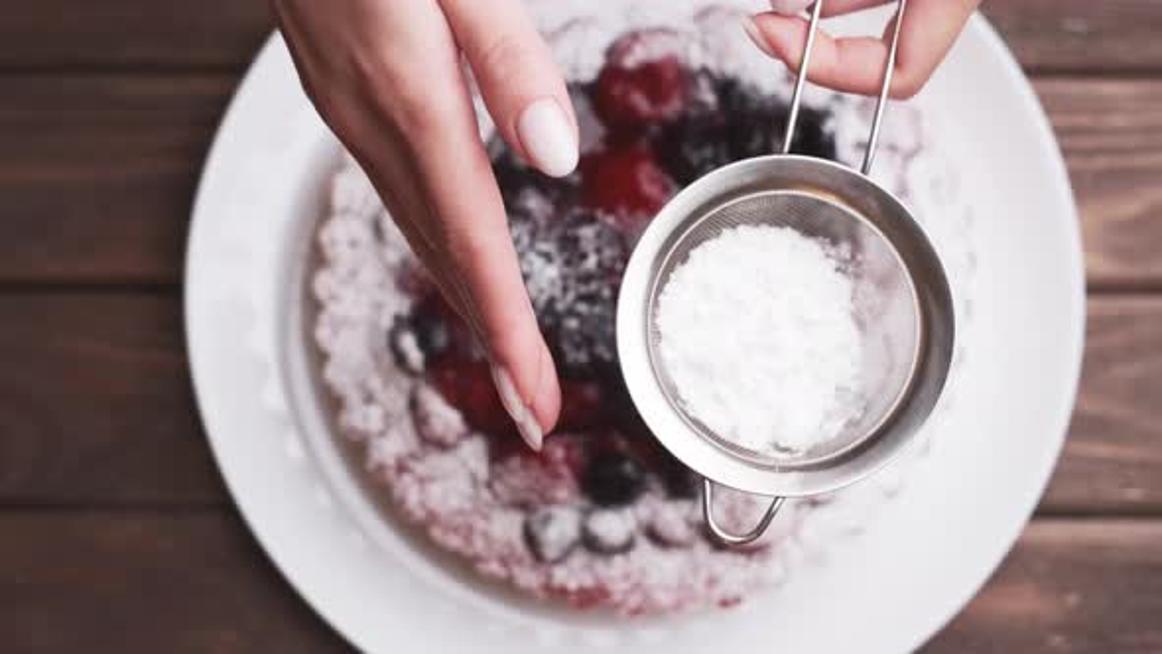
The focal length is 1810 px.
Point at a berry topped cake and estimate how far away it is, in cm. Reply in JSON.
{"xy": [574, 284], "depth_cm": 53.9}
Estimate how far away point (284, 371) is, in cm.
60.9
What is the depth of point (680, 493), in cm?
54.7
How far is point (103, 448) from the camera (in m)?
0.643
